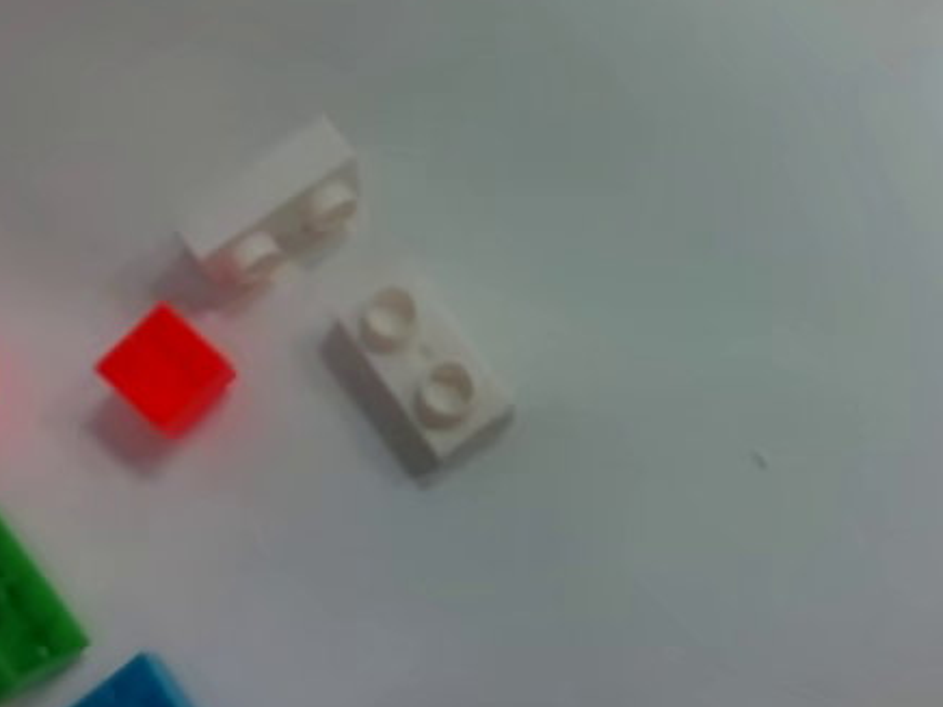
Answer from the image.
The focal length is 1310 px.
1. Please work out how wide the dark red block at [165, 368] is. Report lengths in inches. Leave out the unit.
0.7
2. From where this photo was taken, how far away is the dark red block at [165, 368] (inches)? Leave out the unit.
8.5
